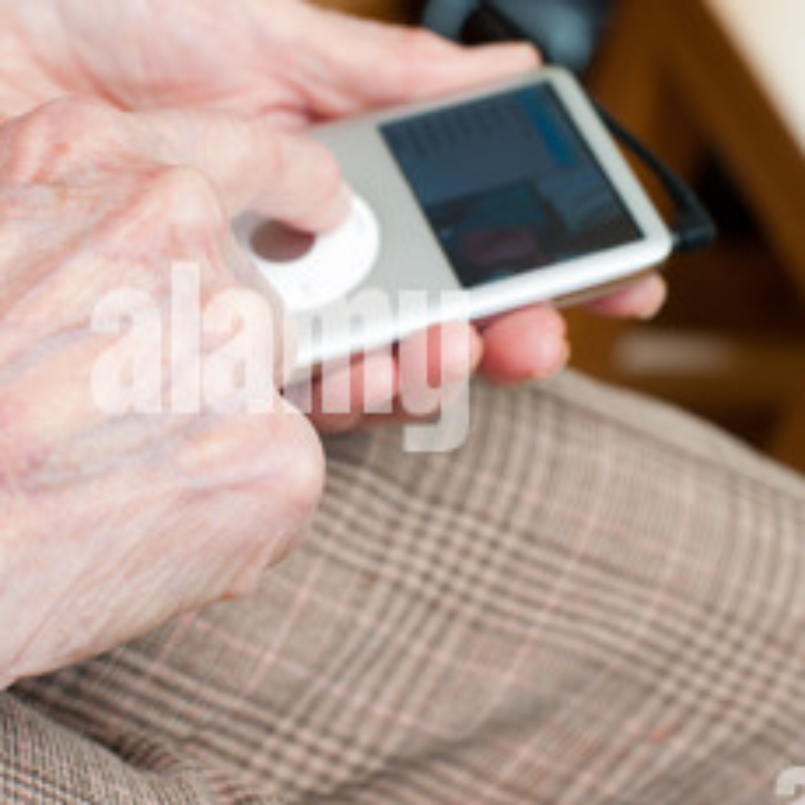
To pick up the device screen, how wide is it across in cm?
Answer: 4.5
